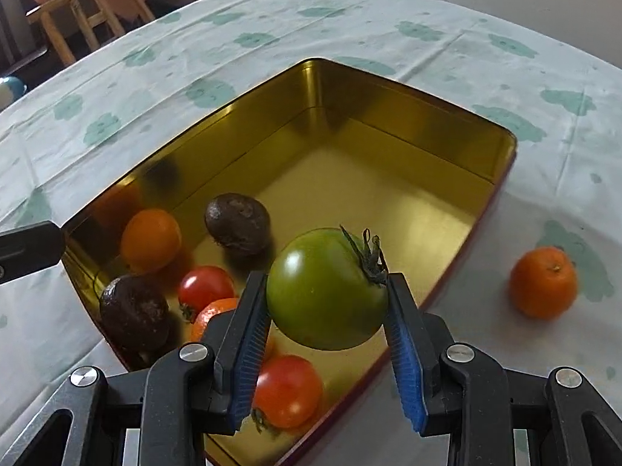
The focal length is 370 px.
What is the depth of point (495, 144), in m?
0.22
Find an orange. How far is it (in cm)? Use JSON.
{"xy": [543, 281], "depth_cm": 16.1}
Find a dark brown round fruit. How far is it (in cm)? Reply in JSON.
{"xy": [237, 222], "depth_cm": 20.2}
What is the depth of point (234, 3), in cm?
55.6
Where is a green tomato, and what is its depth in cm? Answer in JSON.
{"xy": [321, 300], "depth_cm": 9.6}
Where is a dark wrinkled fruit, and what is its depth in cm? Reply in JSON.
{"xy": [136, 317], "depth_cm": 15.6}
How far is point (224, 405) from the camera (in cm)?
6.6
